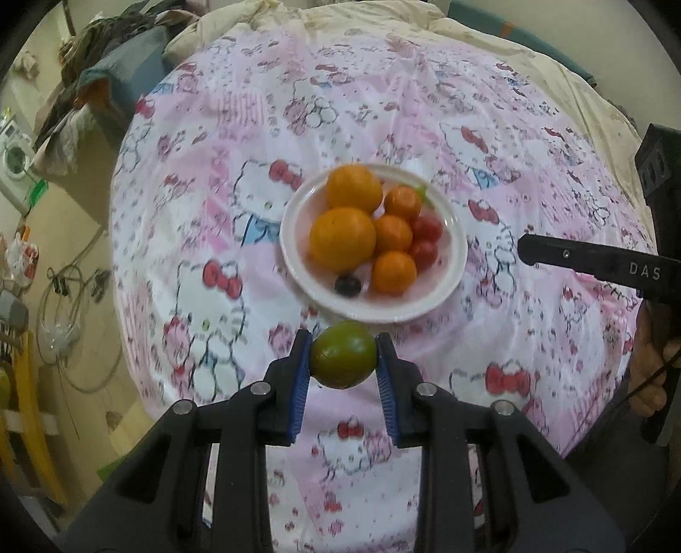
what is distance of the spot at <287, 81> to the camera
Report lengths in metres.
Approximately 0.374 metres.
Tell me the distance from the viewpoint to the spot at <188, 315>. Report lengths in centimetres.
Maybe 21.5 centimetres.
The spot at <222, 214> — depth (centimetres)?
The depth is 26.1 centimetres.
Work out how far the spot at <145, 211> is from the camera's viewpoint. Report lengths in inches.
Close to 11.0 inches.
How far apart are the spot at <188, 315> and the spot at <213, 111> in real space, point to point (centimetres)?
Roughly 33.5 centimetres in a straight line.
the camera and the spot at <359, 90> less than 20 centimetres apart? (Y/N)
N
